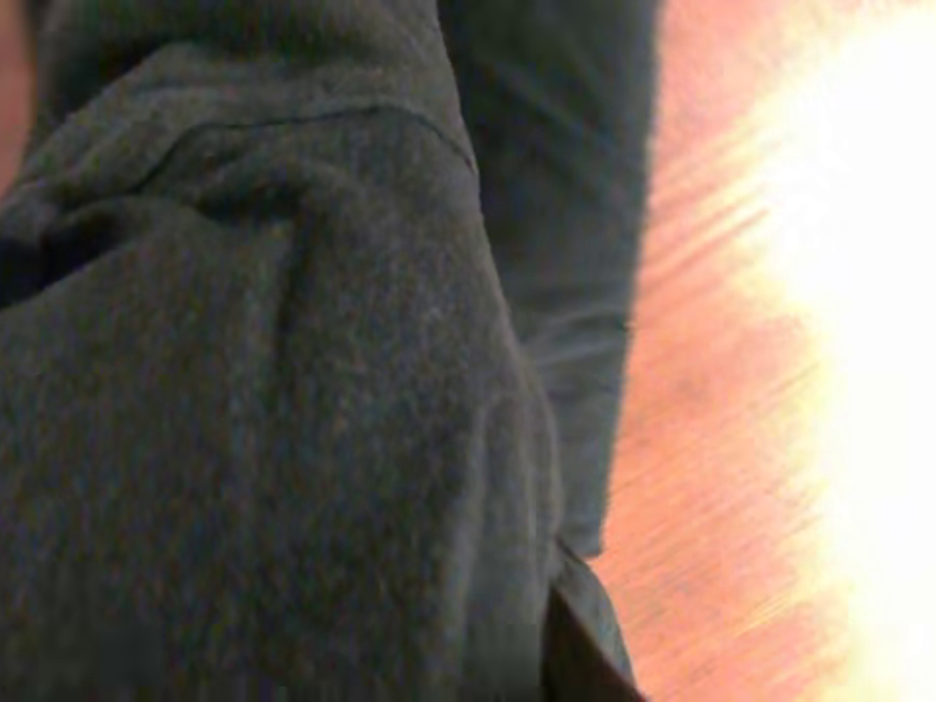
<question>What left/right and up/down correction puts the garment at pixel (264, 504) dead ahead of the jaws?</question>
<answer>left by 2.0 cm / up by 3.2 cm</answer>
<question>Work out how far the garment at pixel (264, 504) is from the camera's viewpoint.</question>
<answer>approx. 6.2 cm</answer>
